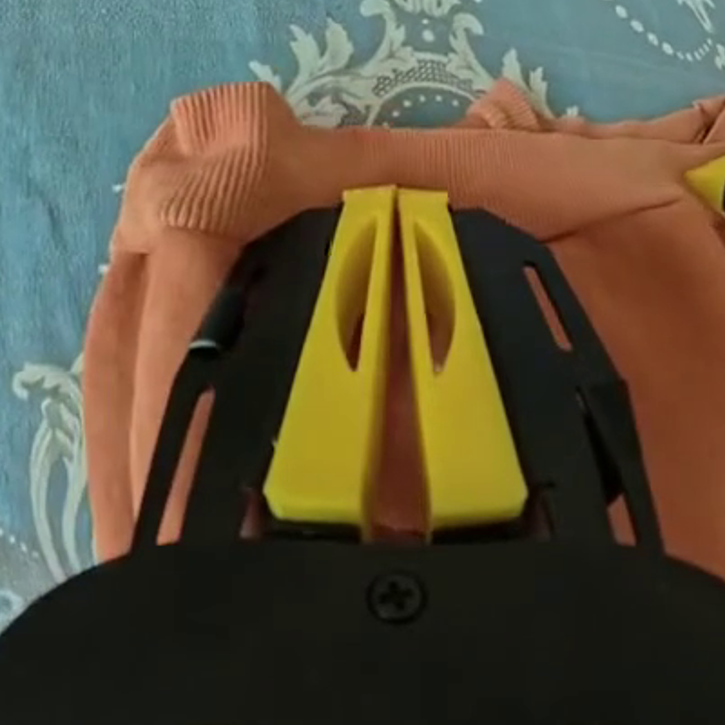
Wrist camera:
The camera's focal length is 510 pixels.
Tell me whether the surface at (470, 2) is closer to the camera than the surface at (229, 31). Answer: No.
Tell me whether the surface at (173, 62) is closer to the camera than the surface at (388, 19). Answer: Yes.
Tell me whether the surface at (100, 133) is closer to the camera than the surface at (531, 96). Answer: Yes.
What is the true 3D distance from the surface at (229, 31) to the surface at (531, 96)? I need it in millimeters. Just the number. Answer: 177
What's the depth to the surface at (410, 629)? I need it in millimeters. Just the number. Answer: 55
